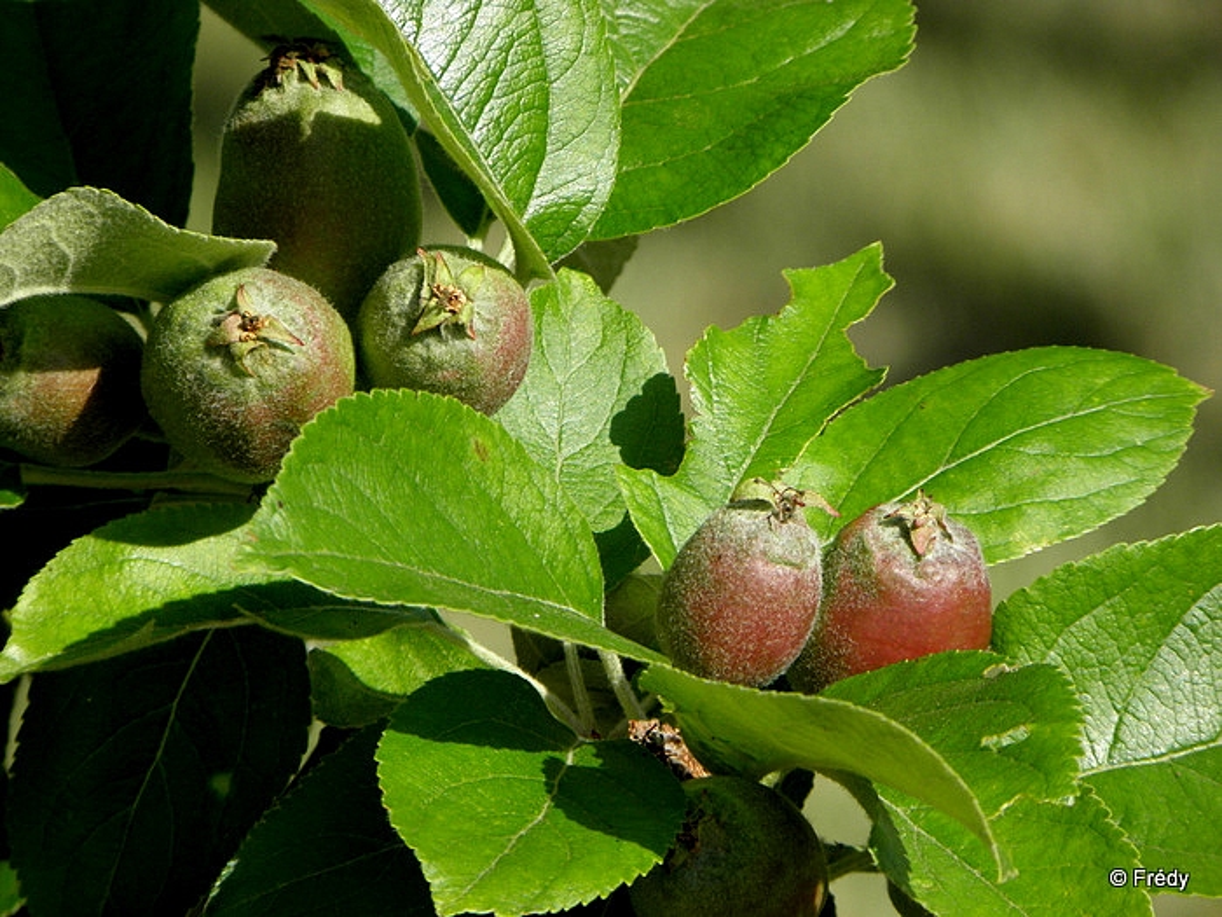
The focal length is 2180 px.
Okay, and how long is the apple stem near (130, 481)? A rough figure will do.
0.03 metres
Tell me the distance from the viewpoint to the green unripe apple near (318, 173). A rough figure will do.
0.25 metres
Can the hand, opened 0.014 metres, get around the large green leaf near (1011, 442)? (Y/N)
N
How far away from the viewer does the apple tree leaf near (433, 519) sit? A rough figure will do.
0.23 metres
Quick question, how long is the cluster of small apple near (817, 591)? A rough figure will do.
0.04 metres
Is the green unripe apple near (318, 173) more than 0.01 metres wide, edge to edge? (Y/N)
Y
